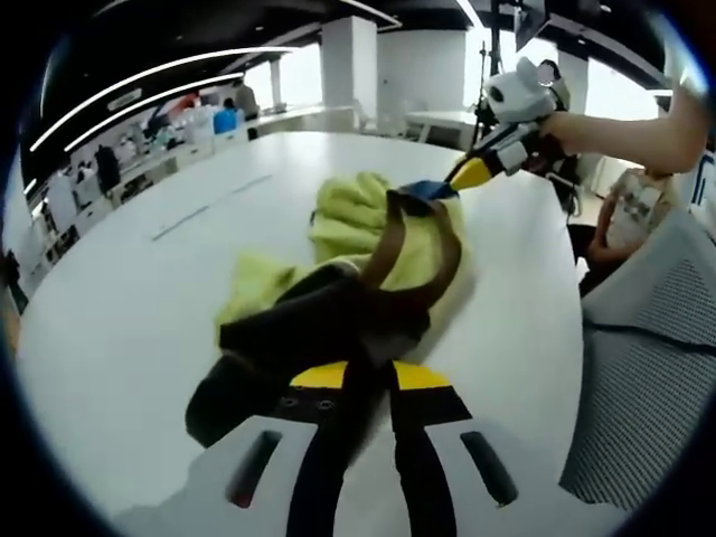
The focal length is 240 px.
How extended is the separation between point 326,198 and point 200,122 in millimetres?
2403

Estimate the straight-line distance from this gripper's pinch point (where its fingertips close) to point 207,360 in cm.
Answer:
13.2

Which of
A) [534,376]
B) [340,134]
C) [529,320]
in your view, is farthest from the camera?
[340,134]

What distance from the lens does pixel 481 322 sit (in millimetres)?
175

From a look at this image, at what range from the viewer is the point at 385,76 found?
11.617 ft

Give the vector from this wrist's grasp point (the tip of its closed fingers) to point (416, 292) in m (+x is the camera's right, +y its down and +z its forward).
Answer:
(0.033, -0.032, 0.024)

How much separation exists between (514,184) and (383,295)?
0.46 meters

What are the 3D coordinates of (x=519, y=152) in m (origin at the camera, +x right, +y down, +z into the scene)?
(0.170, -0.125, 0.205)

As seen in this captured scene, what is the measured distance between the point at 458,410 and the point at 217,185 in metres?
0.58

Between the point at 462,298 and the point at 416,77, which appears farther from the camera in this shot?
the point at 416,77

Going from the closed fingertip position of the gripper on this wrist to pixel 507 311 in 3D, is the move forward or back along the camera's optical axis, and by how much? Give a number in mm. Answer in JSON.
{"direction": "forward", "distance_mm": 56}

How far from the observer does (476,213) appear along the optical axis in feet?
1.02

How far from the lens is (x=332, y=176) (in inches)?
16.67

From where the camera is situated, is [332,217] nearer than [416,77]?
Yes

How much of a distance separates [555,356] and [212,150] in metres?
2.57

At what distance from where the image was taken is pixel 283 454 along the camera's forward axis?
0.05 metres

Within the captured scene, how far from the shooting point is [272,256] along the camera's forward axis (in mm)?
242

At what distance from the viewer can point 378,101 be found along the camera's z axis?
153.34 inches

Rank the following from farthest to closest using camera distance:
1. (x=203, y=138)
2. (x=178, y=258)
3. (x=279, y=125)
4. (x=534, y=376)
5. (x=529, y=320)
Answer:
(x=279, y=125) → (x=203, y=138) → (x=178, y=258) → (x=529, y=320) → (x=534, y=376)

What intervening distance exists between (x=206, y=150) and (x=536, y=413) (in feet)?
8.40

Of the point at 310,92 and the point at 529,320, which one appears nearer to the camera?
the point at 529,320

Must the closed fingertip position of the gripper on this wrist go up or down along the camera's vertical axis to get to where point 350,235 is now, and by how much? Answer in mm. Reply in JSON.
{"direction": "up", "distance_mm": 78}

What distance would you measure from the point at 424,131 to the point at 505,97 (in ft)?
6.68

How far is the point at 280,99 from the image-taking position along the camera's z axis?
432.6cm

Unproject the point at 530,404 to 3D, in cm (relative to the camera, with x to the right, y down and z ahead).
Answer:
(11.3, 9.7, 11.4)

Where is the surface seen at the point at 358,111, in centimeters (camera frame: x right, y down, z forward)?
(-14.1, -227.5, 301.4)

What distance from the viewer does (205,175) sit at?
539 millimetres
